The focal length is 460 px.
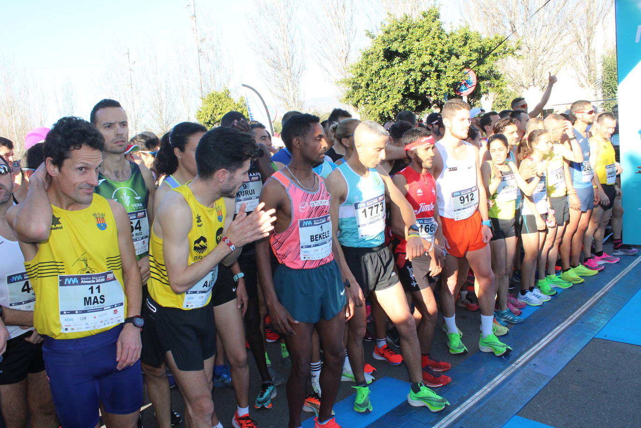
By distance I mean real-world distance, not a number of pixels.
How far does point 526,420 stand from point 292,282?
1.98 metres

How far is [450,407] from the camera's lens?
3486 mm

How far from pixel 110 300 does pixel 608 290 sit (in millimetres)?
5790

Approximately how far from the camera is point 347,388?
13.0 feet

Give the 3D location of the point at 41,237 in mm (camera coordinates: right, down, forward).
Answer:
(-1362, 113, 2229)

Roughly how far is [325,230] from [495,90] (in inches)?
482

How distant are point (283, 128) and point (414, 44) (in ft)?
32.6

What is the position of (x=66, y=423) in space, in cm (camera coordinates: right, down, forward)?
(-132, 108, 236)

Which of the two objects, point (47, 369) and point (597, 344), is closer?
point (47, 369)

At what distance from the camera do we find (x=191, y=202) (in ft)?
8.48

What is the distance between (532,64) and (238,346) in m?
30.8

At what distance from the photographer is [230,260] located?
3115mm

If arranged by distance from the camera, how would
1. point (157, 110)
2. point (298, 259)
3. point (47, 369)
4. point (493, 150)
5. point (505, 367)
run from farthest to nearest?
point (157, 110)
point (493, 150)
point (505, 367)
point (298, 259)
point (47, 369)

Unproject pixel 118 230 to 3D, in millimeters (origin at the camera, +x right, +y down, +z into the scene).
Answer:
(-1134, 93, 2559)

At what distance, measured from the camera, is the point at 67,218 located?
2.37 meters

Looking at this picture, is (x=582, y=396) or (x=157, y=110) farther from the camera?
(x=157, y=110)

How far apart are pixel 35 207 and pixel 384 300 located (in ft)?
7.82

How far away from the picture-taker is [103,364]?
240 cm

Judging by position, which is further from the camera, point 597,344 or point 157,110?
point 157,110

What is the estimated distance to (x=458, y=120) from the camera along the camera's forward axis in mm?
4227

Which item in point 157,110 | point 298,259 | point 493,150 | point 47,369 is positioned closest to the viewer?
point 47,369

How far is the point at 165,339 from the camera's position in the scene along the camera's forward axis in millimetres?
2633

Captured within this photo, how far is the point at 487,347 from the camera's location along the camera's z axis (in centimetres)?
434
